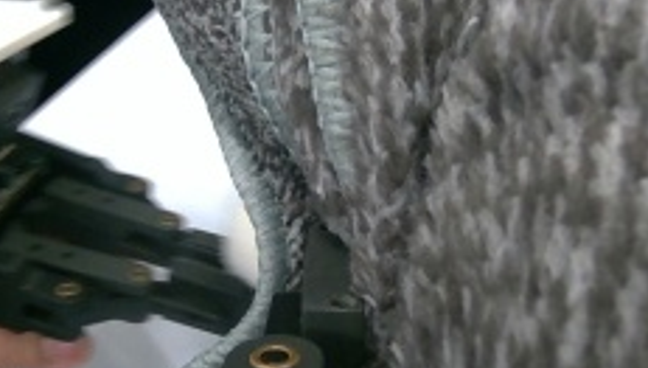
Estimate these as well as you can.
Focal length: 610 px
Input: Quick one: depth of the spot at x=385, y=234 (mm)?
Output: 84 millimetres
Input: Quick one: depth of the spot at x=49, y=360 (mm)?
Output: 215 millimetres
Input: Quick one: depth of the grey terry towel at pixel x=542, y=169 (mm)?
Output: 61 millimetres
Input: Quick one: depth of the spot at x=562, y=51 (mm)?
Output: 62 millimetres
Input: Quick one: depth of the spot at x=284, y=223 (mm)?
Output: 116 millimetres
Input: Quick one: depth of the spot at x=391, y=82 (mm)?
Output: 81 millimetres
